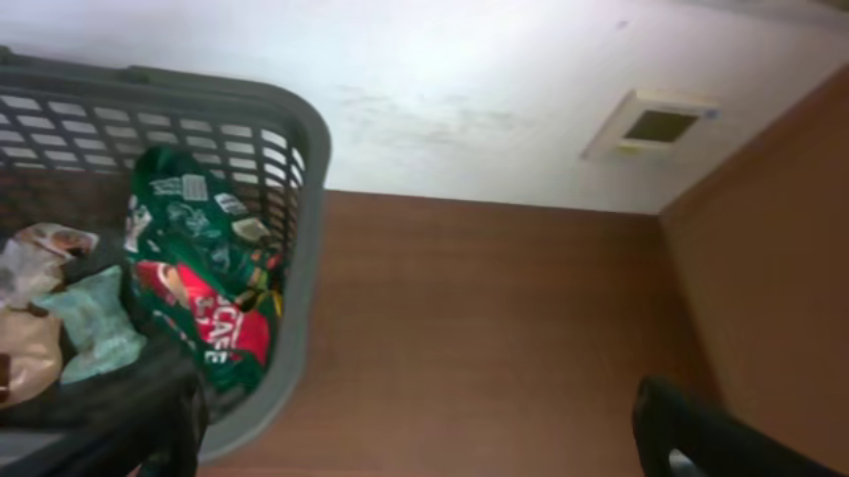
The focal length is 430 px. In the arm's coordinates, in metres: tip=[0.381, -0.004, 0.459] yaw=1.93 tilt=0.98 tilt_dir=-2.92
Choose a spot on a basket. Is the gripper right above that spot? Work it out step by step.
Basket: pixel (86, 114)
Spot straight below the gripper: (340, 473)
Offset right in the picture ≈ -0.264 m
Offset up in the picture ≈ 0.273 m
Picture right, in the arm's axes = (cos(yaw), sin(yaw)) = (cos(1.93), sin(1.93)) = (-0.352, 0.936)
Picture up, in the arm's axes = (-sin(yaw), cos(yaw)) = (-0.936, -0.352)
Move = offset right × picture right + offset up × picture up = -0.264 × (-0.352, 0.936) + 0.273 × (-0.936, -0.352) = (-0.163, -0.343) m
New position = tip + move = (0.381, -0.004) + (-0.163, -0.343) = (0.218, -0.347) m
Distance to move = √((-0.163)² + (-0.343)²) = 0.380 m
Lined up (within 0.02 m)? 0.380 ≥ 0.02, so no
